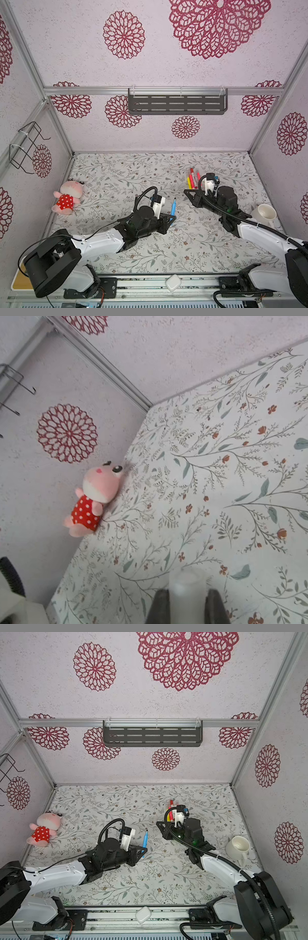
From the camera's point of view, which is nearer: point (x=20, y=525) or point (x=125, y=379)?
Point (x=20, y=525)
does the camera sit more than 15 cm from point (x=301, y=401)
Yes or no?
Yes
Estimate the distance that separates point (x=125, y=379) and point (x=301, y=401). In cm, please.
63.1 cm
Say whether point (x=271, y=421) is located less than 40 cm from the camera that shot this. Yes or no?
Yes
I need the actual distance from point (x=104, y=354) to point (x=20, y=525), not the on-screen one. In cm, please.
54.2 cm
